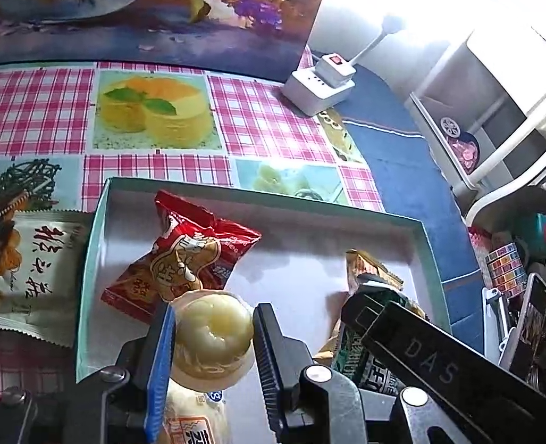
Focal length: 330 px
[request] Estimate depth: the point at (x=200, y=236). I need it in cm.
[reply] 18.2
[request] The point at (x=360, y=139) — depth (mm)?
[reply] 389
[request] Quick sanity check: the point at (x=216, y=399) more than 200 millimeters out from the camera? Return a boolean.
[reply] False
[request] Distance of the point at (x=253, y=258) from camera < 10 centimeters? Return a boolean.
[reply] False
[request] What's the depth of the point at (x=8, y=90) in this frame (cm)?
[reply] 21.8
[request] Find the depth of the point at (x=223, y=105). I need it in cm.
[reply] 31.9
